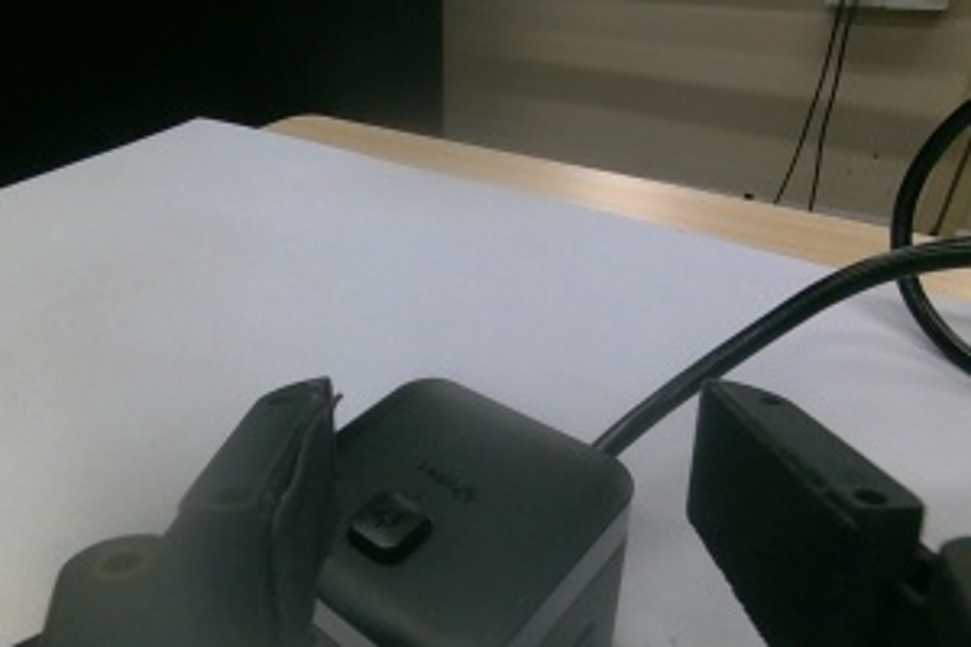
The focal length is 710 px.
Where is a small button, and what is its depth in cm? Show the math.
Position in the image: (390, 528)
Edges: (366, 552), (412, 506)
Size in pixels = √((412 - 366)² + (552 - 506)²) = 65 px
Real size ≈ 1.2 cm
Distance from the camera = focal length · real size / size in pixels = 710 · 1.2 / 65 = 13.1 cm
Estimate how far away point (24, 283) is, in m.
0.344
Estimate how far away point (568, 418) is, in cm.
23.6
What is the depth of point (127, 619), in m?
0.062
